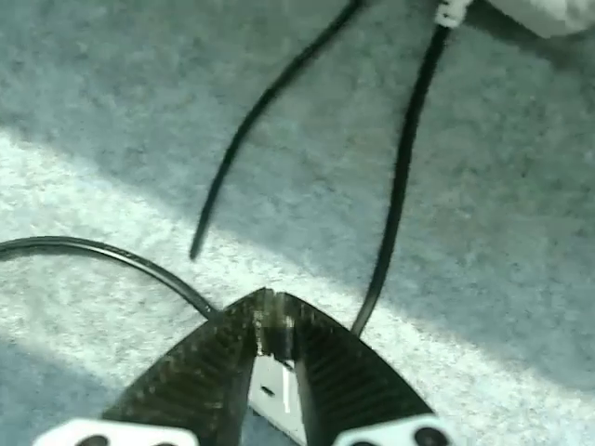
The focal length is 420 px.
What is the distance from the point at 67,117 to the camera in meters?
0.170

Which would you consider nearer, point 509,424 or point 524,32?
point 524,32

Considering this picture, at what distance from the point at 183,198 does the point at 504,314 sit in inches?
5.92

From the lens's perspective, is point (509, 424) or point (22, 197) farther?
point (509, 424)

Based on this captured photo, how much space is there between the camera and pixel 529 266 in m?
0.186

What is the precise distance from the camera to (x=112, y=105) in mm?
170

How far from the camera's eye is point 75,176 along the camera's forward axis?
17.4 centimetres

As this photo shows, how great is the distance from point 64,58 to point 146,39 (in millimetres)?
33

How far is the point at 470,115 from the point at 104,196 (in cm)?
15.7

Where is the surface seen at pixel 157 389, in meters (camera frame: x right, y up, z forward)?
(-0.031, -0.035, 0.088)

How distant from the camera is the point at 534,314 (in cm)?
19.0

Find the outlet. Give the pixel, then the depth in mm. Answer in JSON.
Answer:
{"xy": [539, 14], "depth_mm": 150}

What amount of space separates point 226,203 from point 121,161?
0.046m

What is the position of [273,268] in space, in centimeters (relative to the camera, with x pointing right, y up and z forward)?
(-1.5, -1.9, 18.3)

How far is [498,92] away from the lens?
0.573 feet

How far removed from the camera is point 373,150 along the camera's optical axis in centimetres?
17.7

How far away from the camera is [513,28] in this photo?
0.171m

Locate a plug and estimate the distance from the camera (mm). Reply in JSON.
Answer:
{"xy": [274, 385], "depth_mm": 190}
